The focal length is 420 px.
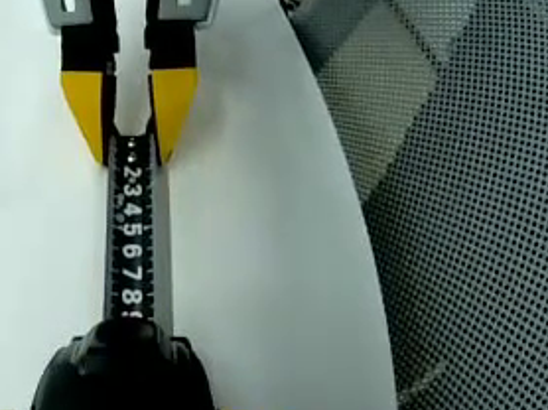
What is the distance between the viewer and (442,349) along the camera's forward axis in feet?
0.662

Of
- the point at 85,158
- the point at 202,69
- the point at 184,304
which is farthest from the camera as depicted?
the point at 202,69

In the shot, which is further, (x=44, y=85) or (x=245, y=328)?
(x=44, y=85)

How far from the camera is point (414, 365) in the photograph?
0.212m

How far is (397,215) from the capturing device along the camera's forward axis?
0.248 m

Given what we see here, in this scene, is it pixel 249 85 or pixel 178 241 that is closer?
pixel 178 241

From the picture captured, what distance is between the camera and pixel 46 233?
0.170 metres

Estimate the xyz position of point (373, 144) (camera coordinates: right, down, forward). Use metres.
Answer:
(0.067, -0.039, 0.269)

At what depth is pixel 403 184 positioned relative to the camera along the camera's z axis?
0.248 meters

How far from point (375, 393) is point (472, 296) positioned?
7.1 centimetres

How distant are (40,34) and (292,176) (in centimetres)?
19.9

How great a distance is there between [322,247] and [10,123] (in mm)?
183

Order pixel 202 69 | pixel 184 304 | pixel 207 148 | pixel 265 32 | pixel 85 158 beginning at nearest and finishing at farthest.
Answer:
pixel 184 304, pixel 85 158, pixel 207 148, pixel 202 69, pixel 265 32

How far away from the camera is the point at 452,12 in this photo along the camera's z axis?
0.730 feet

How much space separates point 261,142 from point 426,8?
144 millimetres

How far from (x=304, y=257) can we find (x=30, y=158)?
149mm

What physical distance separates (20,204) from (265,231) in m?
0.121

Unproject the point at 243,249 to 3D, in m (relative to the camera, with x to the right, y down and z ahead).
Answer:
(-0.014, 0.021, 0.195)

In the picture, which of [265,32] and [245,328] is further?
[265,32]

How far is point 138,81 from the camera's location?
9.30 inches

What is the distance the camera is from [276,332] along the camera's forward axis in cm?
17.9

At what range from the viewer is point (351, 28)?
0.943 ft

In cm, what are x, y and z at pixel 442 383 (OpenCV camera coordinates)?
(9.6, 8.8, 19.4)
